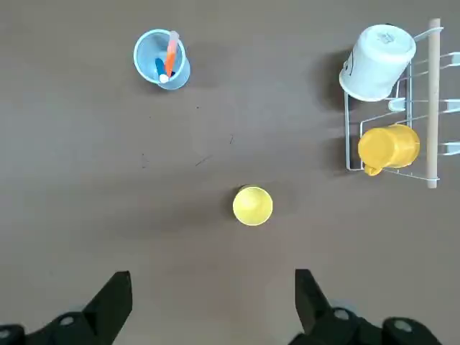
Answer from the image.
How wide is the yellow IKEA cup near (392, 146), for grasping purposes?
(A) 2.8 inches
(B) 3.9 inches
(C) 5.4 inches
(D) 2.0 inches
B
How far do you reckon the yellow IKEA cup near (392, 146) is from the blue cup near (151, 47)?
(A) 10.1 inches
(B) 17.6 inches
B
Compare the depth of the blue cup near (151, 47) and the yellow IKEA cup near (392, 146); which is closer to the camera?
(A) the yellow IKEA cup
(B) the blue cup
A
